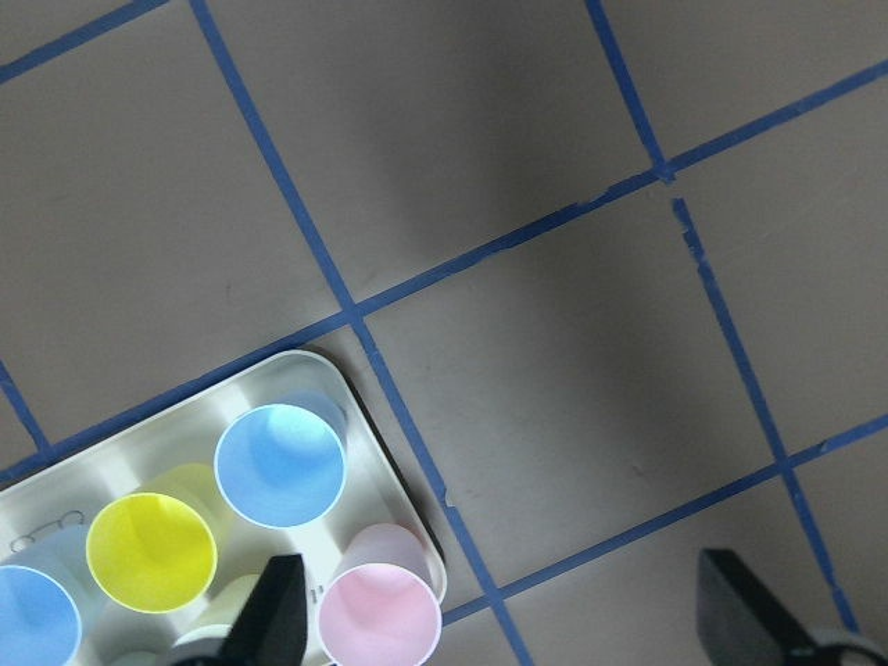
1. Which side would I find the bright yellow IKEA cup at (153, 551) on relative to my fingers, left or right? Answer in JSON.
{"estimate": "left"}
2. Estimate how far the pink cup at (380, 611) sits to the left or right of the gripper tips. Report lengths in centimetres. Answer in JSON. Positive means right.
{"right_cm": -6.1}
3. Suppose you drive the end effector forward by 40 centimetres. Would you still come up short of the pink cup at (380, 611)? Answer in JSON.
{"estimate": false}
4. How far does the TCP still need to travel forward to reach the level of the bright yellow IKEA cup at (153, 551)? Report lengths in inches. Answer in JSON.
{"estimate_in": 10.1}
